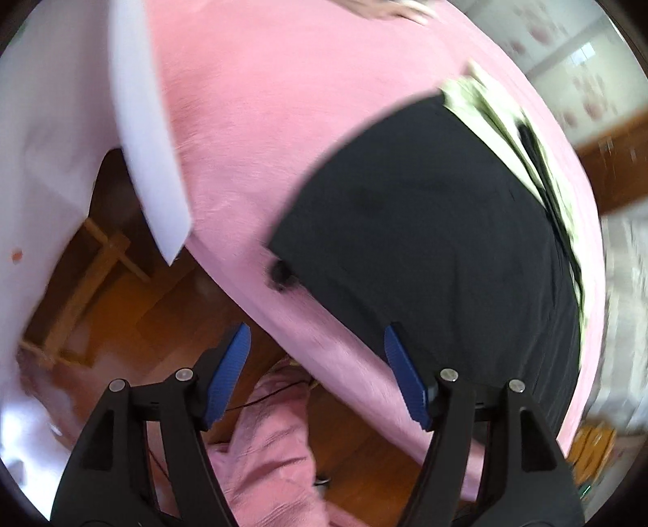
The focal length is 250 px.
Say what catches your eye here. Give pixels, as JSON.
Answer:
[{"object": "white board", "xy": [150, 134]}]

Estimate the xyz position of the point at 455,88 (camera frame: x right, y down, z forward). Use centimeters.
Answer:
(18.4, -24.0, 24.9)

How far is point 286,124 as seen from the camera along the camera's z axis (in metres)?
0.187

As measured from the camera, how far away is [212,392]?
7.0 cm

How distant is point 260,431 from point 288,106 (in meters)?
0.432

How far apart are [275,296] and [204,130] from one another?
5.83 inches

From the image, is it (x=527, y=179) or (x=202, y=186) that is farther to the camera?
(x=527, y=179)

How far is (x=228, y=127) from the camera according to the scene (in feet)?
0.575

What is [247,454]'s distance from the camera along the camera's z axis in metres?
0.281

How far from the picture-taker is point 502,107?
0.987 feet

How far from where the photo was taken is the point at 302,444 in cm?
33.1

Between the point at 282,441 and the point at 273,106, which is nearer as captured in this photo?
the point at 273,106

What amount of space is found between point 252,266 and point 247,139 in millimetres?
101

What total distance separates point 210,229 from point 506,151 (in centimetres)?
38.7

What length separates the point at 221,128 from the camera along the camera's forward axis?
17.4 cm

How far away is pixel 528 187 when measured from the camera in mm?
283

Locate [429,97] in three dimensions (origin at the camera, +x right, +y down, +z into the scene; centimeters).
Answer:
(12.8, -19.9, 23.5)
